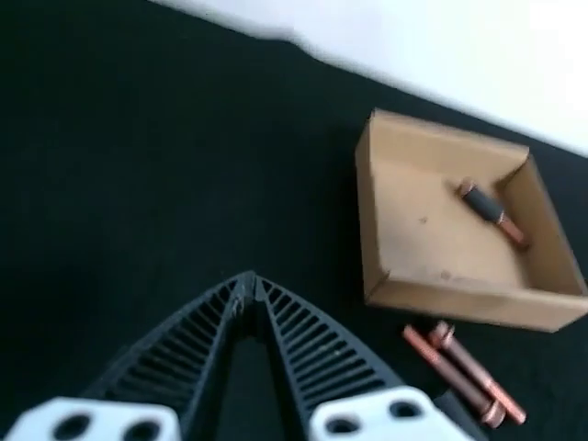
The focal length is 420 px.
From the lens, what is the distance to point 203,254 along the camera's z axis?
0.852ft

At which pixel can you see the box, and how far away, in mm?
(413, 211), 326 mm

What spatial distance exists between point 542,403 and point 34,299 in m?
0.300

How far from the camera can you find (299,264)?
0.274 m

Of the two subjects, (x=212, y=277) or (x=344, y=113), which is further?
(x=344, y=113)

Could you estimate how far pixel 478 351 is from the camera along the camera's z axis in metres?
0.269

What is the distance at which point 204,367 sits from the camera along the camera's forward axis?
0.294 feet

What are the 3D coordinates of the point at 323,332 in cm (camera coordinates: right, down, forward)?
(0.9, 2.7, 9.7)

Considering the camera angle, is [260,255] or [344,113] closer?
[260,255]

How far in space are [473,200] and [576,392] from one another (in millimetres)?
148

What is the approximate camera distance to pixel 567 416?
0.834ft

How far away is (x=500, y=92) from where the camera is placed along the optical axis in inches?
16.80

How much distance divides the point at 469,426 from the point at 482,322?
0.072 m

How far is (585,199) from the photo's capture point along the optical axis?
1.259 ft

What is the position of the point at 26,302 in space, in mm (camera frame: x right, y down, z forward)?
(-135, 47, 219)

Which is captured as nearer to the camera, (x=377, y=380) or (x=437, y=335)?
(x=377, y=380)

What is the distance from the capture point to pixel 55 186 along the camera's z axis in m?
0.260

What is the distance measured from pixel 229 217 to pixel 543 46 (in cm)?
33.2
